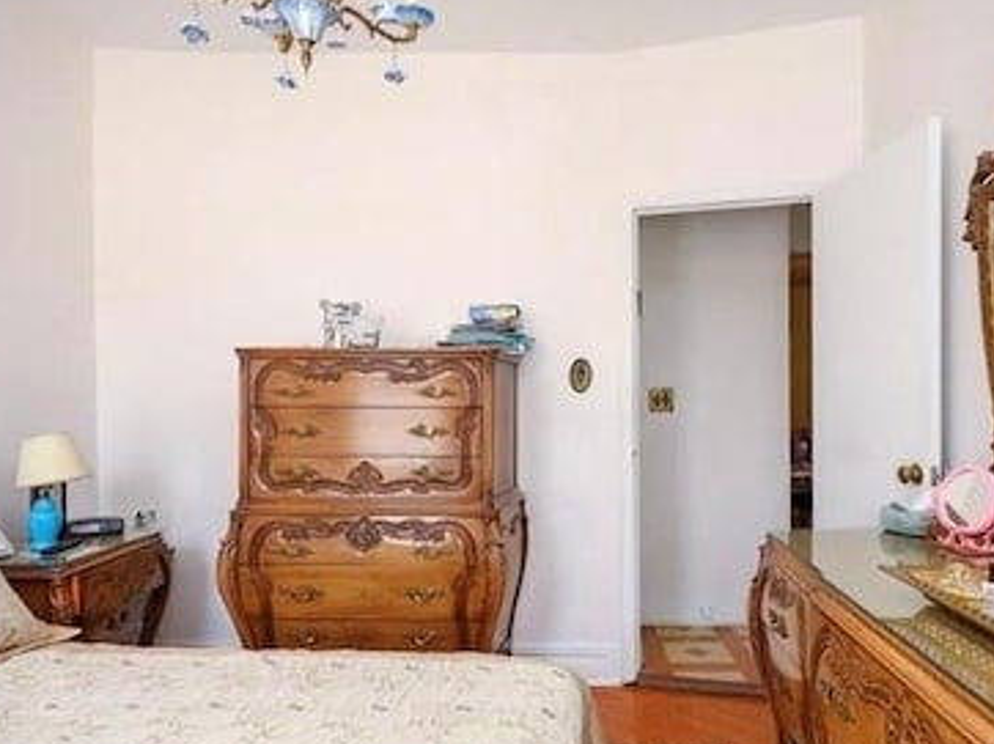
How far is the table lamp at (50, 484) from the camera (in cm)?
238.5
